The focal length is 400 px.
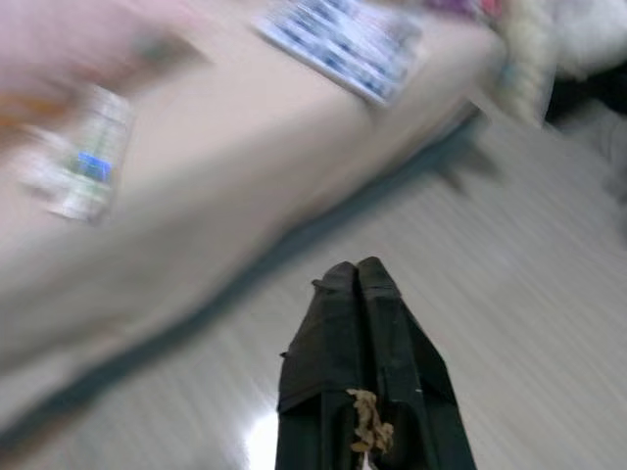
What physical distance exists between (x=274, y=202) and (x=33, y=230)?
0.270 meters

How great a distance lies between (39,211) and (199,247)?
0.566 ft

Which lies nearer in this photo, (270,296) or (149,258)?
(149,258)

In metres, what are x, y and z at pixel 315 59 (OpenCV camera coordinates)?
(0.003, -0.231, 0.534)

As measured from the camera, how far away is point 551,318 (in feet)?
2.983

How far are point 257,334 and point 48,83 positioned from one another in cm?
56.3

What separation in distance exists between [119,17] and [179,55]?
0.083 metres

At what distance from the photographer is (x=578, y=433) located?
794mm

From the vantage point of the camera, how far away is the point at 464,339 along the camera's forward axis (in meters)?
0.846

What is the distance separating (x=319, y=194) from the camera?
1.988 ft

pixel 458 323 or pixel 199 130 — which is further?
pixel 458 323

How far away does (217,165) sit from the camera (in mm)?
438

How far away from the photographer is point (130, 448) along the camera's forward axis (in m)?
0.647

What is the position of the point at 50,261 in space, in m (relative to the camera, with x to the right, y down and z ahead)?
(-0.243, 0.028, 0.367)

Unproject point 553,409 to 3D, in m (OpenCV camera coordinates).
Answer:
(0.487, 0.363, 0.807)

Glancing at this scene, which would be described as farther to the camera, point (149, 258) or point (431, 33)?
point (431, 33)

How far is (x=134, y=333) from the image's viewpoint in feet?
1.736

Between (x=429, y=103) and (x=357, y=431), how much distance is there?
63.9cm

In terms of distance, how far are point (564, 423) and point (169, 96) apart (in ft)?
3.044

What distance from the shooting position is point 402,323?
0.073m

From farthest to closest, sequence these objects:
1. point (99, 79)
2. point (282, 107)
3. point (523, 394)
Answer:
1. point (523, 394)
2. point (282, 107)
3. point (99, 79)

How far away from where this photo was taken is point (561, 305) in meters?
0.932

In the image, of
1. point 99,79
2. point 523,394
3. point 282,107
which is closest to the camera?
point 99,79
